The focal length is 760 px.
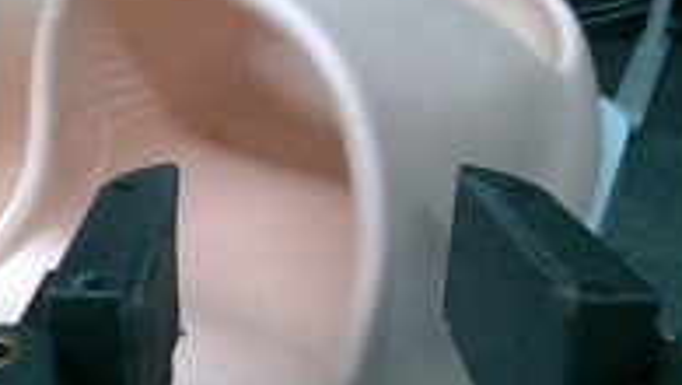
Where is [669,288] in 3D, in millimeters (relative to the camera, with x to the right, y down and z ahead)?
(538, 158, 1346)

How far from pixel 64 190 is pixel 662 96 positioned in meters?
1.793

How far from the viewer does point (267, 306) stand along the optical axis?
14.3 cm

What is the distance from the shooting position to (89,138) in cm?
15.4

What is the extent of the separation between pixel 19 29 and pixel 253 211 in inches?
2.59

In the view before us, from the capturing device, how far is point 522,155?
0.151 metres

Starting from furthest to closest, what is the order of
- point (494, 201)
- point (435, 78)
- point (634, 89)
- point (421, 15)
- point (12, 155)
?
point (634, 89), point (12, 155), point (421, 15), point (435, 78), point (494, 201)

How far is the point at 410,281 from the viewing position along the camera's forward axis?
118 millimetres

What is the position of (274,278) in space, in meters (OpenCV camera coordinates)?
(-0.013, 0.017, 0.150)

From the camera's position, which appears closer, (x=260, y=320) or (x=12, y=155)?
(x=260, y=320)

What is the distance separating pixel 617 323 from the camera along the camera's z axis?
0.222 feet

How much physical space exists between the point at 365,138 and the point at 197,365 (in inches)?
2.01

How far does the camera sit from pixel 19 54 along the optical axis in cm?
16.1

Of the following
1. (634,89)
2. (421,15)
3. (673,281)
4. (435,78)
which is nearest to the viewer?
(435,78)

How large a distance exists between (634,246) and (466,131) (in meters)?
1.391

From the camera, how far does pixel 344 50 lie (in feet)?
0.369

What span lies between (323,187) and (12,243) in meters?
0.070

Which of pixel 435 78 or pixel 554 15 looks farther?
pixel 554 15

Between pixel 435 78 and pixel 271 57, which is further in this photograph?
pixel 271 57

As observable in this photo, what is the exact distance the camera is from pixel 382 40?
124 millimetres

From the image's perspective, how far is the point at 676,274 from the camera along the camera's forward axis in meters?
1.368

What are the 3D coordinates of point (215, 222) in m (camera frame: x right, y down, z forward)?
(-0.028, 0.006, 0.164)

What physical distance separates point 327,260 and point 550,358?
8.7cm
